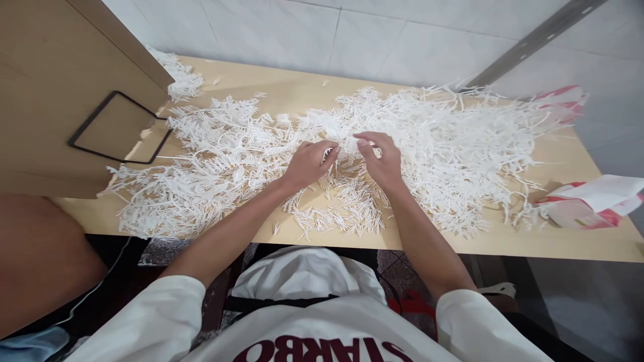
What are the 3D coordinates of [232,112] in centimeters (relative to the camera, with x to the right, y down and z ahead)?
(-17.1, -19.1, 33.2)

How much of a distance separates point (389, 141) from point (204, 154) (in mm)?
373

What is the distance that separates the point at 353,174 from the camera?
35.5 cm

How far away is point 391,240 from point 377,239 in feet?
0.09

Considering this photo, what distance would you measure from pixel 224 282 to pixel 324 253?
316mm

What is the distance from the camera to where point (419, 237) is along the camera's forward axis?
0.879ft

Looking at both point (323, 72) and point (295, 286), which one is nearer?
point (295, 286)

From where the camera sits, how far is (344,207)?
328 millimetres

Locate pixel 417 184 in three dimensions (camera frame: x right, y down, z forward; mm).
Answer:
(233, 8, 361)

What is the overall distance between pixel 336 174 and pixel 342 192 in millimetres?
55

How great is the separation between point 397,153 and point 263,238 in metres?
0.32

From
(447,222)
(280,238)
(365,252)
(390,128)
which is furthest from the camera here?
(365,252)

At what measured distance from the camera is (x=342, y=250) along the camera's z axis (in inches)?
16.83

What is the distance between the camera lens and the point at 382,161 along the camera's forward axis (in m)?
0.27

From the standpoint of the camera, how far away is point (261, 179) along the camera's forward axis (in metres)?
0.33

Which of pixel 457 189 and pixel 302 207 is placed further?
pixel 457 189

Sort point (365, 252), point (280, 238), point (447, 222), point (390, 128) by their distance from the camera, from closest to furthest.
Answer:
point (280, 238), point (447, 222), point (390, 128), point (365, 252)

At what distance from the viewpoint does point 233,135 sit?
1.027 ft

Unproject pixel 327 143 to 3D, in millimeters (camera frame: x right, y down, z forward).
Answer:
(20, -83, 261)

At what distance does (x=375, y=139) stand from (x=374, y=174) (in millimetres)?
80

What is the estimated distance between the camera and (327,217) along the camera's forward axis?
317 mm

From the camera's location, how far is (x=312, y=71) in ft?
1.52

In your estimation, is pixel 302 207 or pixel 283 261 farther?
pixel 283 261
